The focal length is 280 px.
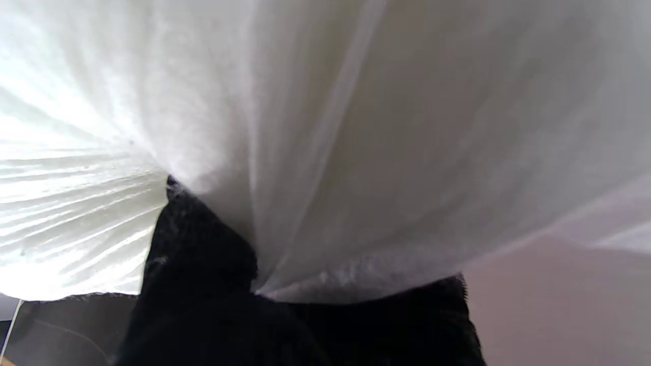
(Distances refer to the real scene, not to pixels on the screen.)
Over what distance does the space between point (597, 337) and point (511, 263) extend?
0.107 m

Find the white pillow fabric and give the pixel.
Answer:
[315, 132]

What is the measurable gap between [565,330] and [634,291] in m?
0.082

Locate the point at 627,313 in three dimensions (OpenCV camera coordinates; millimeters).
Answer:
(333, 129, 292)

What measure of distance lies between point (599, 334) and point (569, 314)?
3.1 centimetres

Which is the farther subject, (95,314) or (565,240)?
(95,314)

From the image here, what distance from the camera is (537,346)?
0.315 meters

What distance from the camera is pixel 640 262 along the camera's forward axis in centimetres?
29.8

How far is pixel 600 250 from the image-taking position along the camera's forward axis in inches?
12.38

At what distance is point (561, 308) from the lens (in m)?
0.316

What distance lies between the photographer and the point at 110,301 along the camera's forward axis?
27.53 inches

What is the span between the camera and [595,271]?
313 millimetres

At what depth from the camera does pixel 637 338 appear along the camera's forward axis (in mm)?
284

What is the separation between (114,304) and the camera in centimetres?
69.0

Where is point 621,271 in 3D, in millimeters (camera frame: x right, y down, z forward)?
(338, 86, 303)

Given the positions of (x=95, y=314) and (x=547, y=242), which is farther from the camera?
(x=95, y=314)
